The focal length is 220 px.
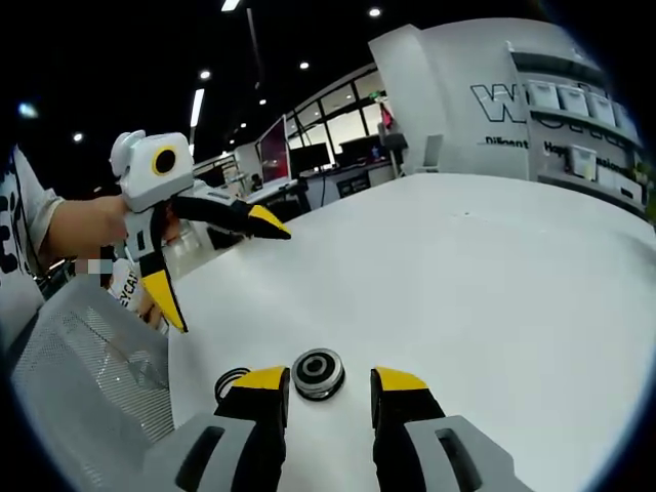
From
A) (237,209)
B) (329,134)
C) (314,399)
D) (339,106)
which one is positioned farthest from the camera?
(329,134)

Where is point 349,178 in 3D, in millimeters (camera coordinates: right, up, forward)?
(198, 851, 2134)

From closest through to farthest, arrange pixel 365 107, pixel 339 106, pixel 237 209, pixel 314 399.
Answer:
pixel 314 399, pixel 237 209, pixel 365 107, pixel 339 106

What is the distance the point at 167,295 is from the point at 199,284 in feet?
1.100

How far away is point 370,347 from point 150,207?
0.250 metres

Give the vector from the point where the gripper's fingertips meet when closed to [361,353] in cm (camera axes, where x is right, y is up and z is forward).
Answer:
(2.4, -2.1, 5.7)

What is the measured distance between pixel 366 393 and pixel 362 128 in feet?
13.074

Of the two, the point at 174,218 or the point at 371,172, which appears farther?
the point at 371,172

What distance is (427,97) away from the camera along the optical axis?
1.627m

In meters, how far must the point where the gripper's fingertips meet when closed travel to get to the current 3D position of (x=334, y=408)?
0.052

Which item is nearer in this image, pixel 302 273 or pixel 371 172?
pixel 302 273

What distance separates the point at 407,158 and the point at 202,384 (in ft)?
8.733

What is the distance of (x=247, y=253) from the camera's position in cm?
51.0

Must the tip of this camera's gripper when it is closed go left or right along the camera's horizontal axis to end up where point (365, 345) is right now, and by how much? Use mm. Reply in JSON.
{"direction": "right", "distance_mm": 29}

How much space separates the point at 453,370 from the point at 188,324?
0.359 m

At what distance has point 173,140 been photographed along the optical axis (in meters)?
0.140

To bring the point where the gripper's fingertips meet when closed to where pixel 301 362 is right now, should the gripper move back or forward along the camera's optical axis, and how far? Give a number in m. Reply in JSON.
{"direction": "forward", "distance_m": 0.038}

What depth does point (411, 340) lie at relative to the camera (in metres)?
0.178

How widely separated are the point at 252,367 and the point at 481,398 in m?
0.207

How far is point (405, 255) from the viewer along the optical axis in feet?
1.034

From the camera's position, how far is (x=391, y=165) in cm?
234.9

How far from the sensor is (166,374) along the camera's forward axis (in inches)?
8.14

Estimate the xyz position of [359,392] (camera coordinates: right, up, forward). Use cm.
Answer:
(2.3, -10.2, 14.7)

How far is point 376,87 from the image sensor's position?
2616 mm

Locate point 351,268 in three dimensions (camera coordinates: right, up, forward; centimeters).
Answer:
(3.2, -1.0, 32.4)

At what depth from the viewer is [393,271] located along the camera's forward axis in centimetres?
28.7

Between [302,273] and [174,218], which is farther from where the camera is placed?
[302,273]
